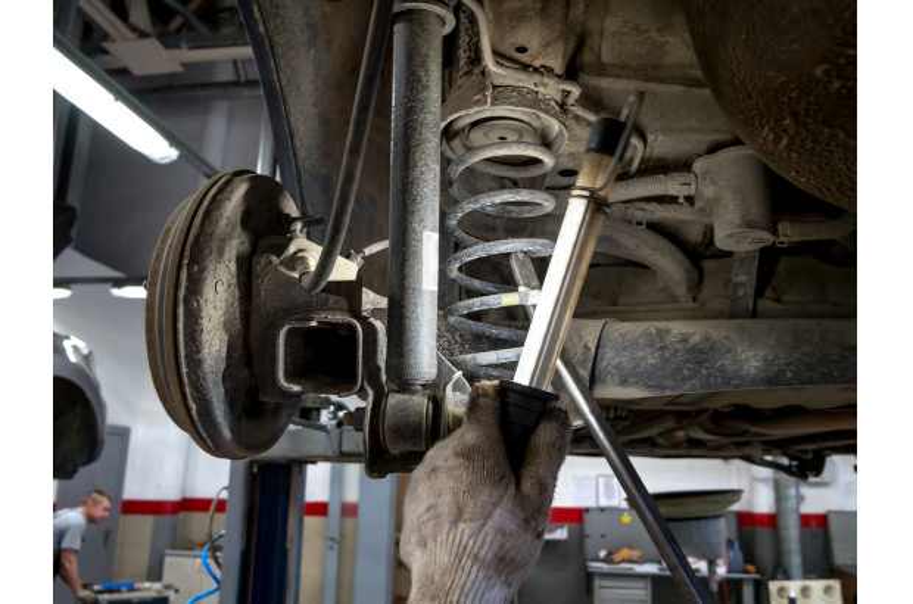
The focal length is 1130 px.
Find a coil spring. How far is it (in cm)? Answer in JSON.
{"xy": [496, 246], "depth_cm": 115.4}
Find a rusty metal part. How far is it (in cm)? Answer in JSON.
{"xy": [214, 315], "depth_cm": 99.7}
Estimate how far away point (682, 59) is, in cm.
111.7
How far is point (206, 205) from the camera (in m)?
1.008
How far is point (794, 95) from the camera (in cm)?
88.6
